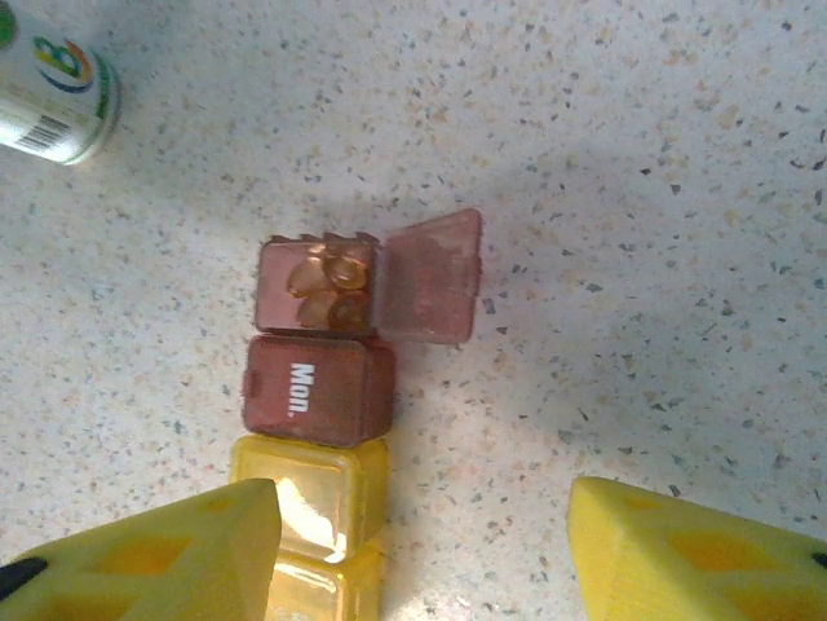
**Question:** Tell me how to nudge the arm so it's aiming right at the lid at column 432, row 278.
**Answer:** The horizontal and vertical correction to target the lid at column 432, row 278 is 0.2 centimeters right and 3.1 centimeters up.

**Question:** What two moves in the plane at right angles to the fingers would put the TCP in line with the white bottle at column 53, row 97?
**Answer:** To line the gripper up with the white bottle at column 53, row 97, it should move 13.9 centimeters left and 6.2 centimeters up.

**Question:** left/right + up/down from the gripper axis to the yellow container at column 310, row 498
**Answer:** The sideways and vertical offset from the gripper's axis to the yellow container at column 310, row 498 is 2.9 centimeters left and 2.9 centimeters down.

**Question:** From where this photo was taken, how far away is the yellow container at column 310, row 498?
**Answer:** The distance from the camera to the yellow container at column 310, row 498 is 13.2 centimeters.

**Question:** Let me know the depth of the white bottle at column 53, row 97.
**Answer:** From the lens, the white bottle at column 53, row 97 is about 19.0 centimeters away.

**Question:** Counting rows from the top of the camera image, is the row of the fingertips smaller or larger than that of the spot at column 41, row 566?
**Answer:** The row number is smaller for the fingertips.

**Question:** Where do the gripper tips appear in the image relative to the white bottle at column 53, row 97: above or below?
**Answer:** The gripper tips appear below the white bottle at column 53, row 97 in the image.

